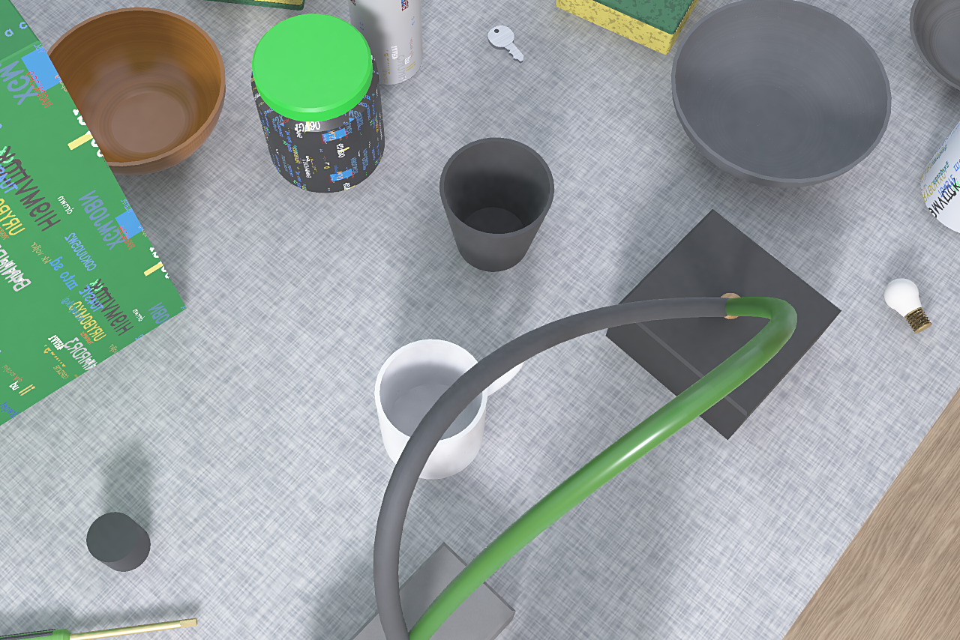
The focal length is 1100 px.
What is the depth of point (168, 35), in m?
0.837
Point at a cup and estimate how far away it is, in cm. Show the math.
Location: (496, 201)
Opposite edges: (480, 139), (521, 260)
Size in pixels = sqrt((521 - 480)**2 + (260 - 139)**2) = 128 px
Physical size ~ 9.0 cm
Distance = focal length * physical size / size in pixels = 1100 * 9.0 / 128 = 77.3 cm
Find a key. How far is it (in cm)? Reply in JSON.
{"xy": [505, 41], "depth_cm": 88.0}
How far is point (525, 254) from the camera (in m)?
0.805
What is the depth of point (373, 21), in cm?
78.9
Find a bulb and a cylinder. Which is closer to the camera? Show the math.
Bulb: pixel (907, 303), depth ~ 78.2 cm
Cylinder: pixel (118, 542), depth ~ 68.8 cm
Depths: 68.8 < 78.2
Answer: cylinder
